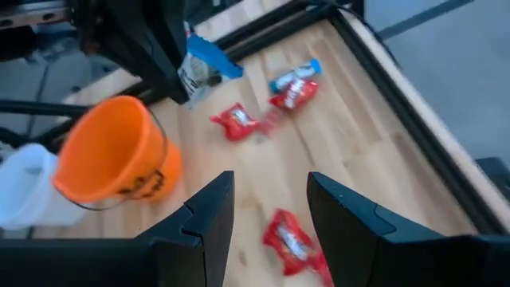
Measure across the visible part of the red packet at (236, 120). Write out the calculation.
Physical size ~ 4.9 cm
Opposite edges: (225, 131), (245, 112)
Size in the image = sqrt((245 - 225)**2 + (131 - 112)**2) = 28 px
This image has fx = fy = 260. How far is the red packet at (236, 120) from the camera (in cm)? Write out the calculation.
Distance from the camera = focal length * physical size / size in the image = 260 * 4.9 / 28 = 45.5 cm
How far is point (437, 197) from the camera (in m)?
0.31
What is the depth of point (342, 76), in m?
0.43
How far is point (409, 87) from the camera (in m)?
0.38
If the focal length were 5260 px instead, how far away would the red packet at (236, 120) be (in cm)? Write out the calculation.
Distance from the camera = focal length * physical size / size in the image = 5260 * 4.9 / 28 = 920.5 cm
